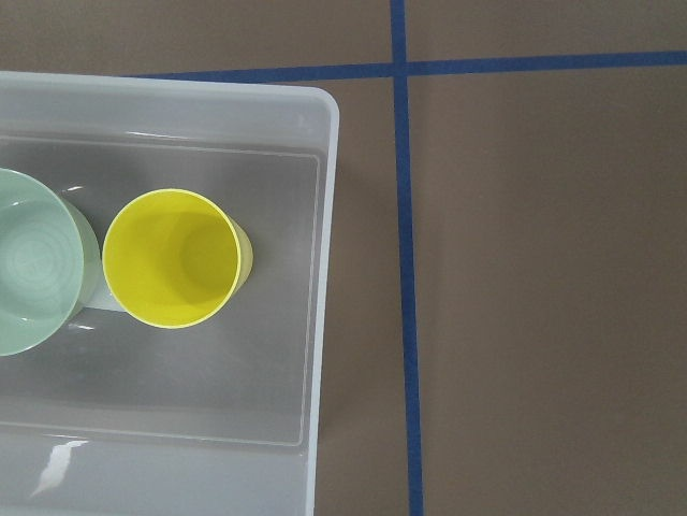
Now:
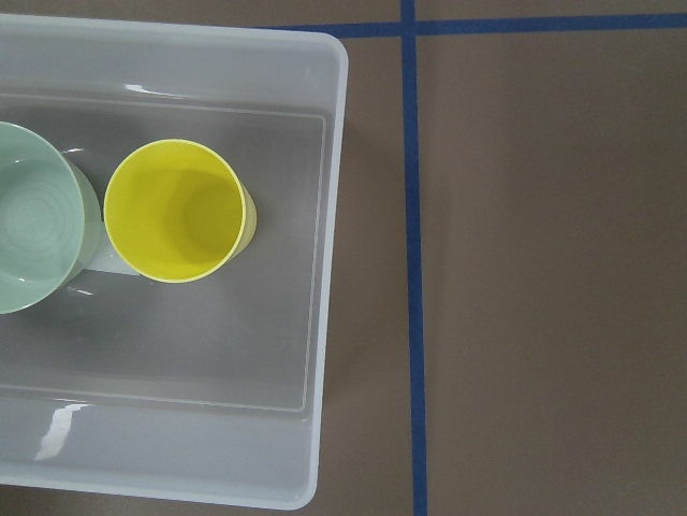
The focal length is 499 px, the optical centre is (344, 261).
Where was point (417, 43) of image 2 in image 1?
[408, 83]
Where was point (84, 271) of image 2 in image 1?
[84, 309]
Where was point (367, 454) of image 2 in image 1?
[364, 487]
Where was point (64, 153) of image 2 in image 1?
[64, 194]
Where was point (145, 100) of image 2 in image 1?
[144, 142]
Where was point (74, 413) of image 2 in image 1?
[74, 449]
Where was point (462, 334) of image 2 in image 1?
[456, 368]
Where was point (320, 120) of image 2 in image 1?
[314, 160]
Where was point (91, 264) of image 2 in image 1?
[91, 302]
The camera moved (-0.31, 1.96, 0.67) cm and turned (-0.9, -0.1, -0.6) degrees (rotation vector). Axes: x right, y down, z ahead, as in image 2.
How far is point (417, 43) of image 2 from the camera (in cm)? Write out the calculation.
Match in image 1: (408, 83)
Lens distortion: small
Corrected for the turn = (408, 83) rotated by (0.9, 0.1, 0.6) degrees = (411, 75)
Parallax in y = 75 - 43 = 32 px
Pixels from centre = 75 - 261 = -186 px
Depth = (focal length × move down - pixels from centre × move ahead) / parallax = (499 × 1.96 - (-186) × 0.67) / 32 = (978.04 - (-124.62)) / 32 = 1102.66 / 32 = 34.5 cm
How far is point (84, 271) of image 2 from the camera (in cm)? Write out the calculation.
Match in image 1: (84, 309)
Lens distortion: small
Corrected for the turn = (84, 309) rotated by (0.9, 0.1, 0.6) degrees = (85, 298)
Parallax in y = 298 - 271 = 27 px
Pixels from centre = 298 - 261 = 37 px
Depth = (focal length × move down - pixels from centre × move ahead) / parallax = (499 × 1.96 - 37 × 0.67) / 27 = (978.04 - 24.79) / 27 = 953.25 / 27 = 35.3 cm
